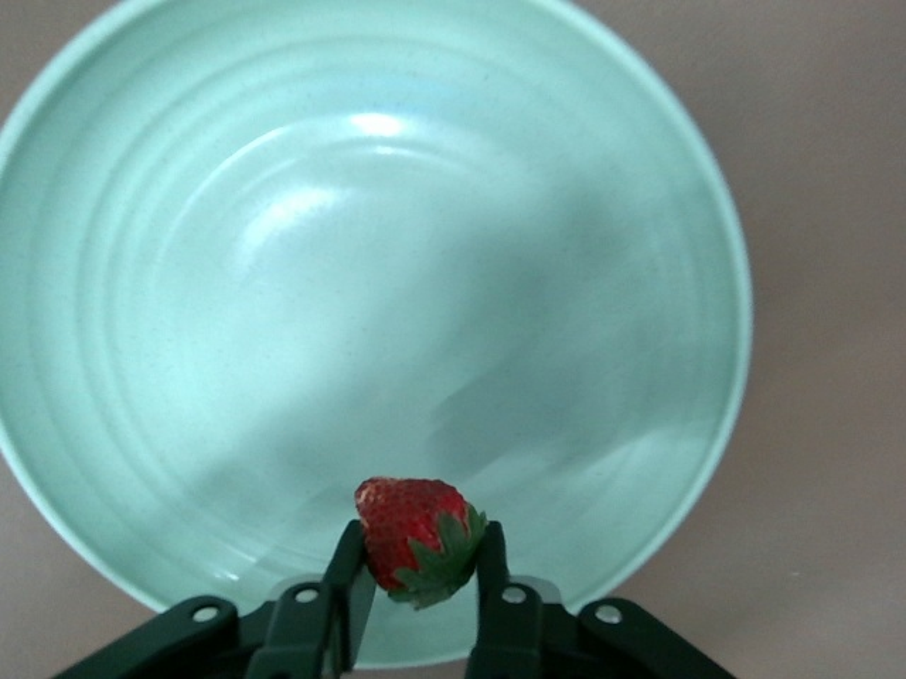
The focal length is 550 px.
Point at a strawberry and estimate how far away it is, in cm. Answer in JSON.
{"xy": [412, 529], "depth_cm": 13.5}
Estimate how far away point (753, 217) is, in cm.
15.9
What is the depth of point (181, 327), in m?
0.154
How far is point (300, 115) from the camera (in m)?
0.138
